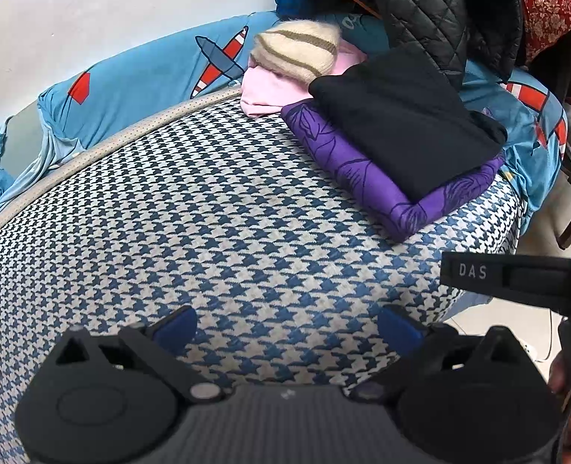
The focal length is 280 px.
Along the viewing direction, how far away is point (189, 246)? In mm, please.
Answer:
302
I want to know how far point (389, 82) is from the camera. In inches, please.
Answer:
12.5
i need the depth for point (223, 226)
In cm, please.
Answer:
31.4
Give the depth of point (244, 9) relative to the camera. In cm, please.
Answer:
44.3
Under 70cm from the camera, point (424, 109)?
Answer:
Yes.
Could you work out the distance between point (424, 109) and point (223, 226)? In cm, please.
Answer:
29.1
